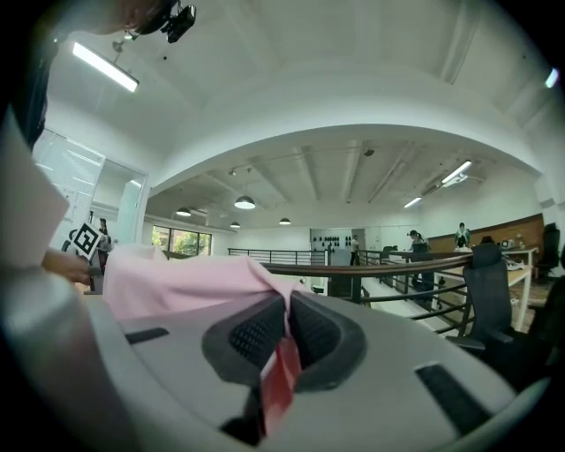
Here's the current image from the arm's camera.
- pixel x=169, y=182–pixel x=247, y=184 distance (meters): 3.53
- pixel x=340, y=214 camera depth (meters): 6.03
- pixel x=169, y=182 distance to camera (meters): 1.88
